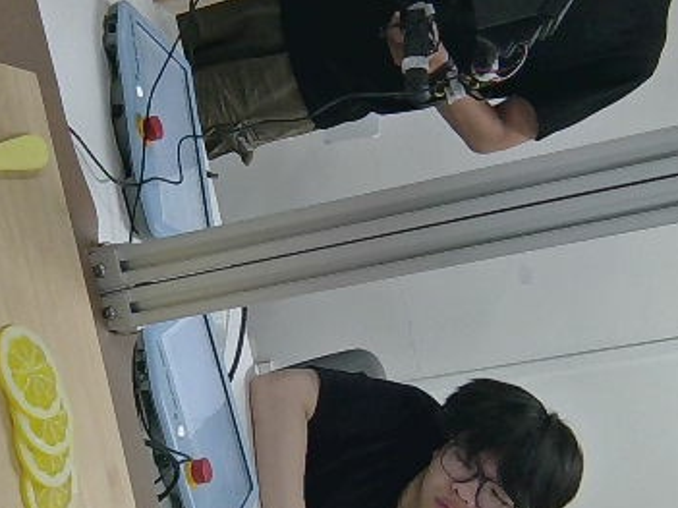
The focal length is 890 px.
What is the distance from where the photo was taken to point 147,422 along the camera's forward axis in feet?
3.08

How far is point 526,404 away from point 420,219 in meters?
0.63

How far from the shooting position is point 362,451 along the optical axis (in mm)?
1345

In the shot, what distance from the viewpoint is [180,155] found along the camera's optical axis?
3.791 feet

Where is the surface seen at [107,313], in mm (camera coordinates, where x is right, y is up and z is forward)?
(-174, -45, 660)

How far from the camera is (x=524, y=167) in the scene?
615 mm

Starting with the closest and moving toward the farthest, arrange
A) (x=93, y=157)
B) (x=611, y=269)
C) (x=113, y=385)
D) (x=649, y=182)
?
(x=649, y=182) < (x=113, y=385) < (x=93, y=157) < (x=611, y=269)

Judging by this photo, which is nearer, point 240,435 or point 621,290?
point 240,435

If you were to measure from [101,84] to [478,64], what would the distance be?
20.50 inches

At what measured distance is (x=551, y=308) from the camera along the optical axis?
8.285ft

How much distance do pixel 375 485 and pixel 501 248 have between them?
30.82 inches

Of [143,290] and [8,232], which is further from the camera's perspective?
[143,290]

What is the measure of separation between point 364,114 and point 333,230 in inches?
43.98

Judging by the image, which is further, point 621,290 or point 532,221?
point 621,290

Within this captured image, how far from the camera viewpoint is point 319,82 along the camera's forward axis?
1.61m

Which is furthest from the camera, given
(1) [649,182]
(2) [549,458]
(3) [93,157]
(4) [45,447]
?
(2) [549,458]

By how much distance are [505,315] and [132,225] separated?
66.89 inches

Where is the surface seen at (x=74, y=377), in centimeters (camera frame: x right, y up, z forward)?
(-17.4, -8.1, 57.3)

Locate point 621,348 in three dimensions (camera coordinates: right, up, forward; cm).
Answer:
(76.8, -26.2, 250.7)

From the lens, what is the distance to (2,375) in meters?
0.48

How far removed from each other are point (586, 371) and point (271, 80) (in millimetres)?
1367

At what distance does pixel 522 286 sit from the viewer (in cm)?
253.3

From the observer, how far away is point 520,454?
1.14 meters
